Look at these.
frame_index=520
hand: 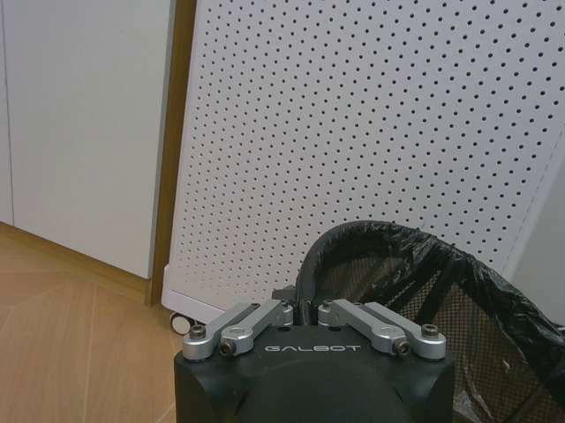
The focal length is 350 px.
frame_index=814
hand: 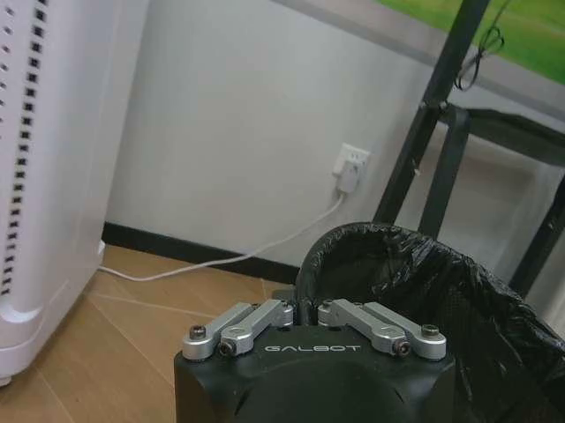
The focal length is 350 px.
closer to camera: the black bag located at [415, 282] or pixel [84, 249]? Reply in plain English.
The black bag located at [415, 282], by the look of it.

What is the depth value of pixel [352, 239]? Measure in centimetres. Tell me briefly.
27.6 cm or so.

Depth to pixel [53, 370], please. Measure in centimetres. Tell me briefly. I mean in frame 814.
That's 50.6 cm.

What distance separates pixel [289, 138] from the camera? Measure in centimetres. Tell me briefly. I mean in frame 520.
Depth: 53.8 cm.

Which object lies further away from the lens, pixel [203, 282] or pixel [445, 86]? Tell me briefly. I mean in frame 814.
Pixel [203, 282].

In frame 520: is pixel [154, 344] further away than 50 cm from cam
Yes.

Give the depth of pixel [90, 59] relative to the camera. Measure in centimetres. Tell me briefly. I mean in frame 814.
Depth: 37.4 cm.

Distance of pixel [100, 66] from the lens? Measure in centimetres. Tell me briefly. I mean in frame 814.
40.6 cm.

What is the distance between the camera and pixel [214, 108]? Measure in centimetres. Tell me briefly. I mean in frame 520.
The camera is 57.0 cm from pixel [214, 108].

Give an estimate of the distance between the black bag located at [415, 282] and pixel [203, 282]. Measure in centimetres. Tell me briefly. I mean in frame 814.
approx 67.8 cm

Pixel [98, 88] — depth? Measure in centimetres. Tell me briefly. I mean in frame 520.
Looks like 65.6 cm.

